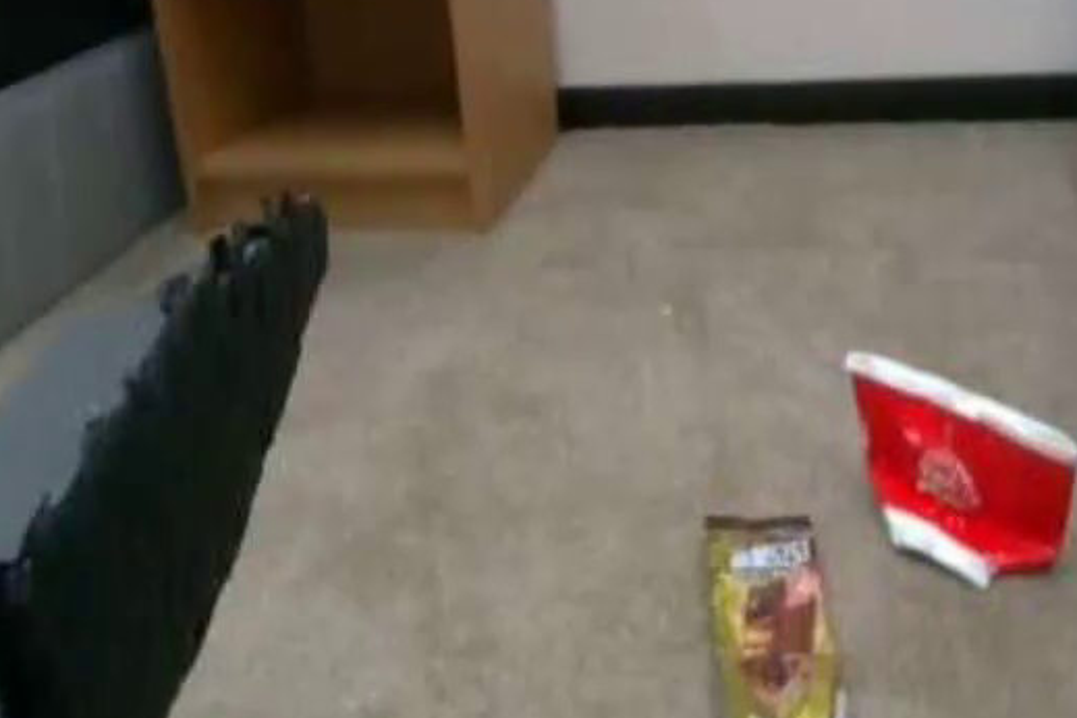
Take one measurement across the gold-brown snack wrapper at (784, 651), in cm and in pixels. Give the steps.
Actual size ≈ 7.4 cm
Endpoints: (719, 661), (836, 644)
Size in pixels = √((836 - 719)² + (661 - 644)²) = 118 px
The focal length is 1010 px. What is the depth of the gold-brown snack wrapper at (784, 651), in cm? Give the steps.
Depth = focal length × actual size / size in pixels = 1010 × 7.4 / 118 = 63.3 cm
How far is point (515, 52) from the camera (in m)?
1.318
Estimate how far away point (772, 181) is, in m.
1.270
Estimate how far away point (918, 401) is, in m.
0.691
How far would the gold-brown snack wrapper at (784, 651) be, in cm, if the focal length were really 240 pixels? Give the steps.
Depth = focal length × actual size / size in pixels = 240 × 7.4 / 118 = 15.1 cm
